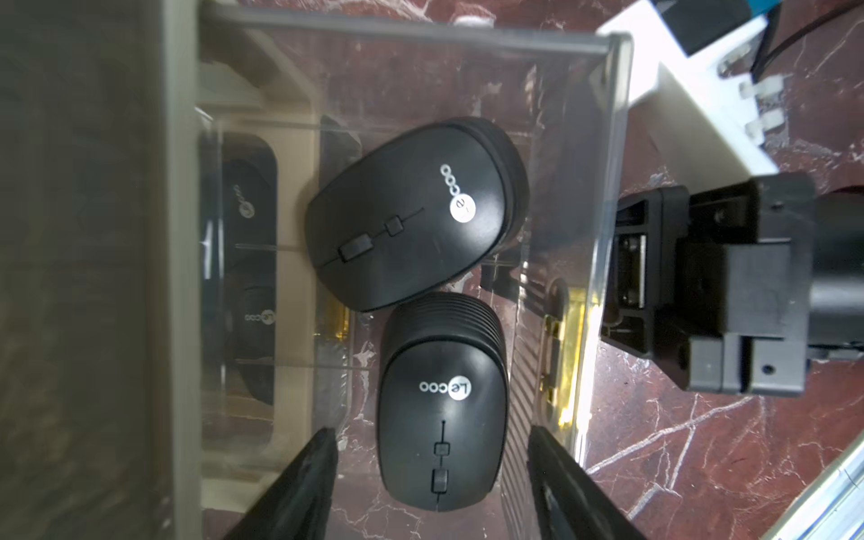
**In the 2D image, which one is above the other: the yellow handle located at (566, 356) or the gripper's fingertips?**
The yellow handle located at (566, 356).

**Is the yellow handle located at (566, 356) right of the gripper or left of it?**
Right.

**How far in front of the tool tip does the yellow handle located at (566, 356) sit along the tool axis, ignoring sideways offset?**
0.8 inches.

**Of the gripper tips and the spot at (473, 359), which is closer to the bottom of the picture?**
The gripper tips.

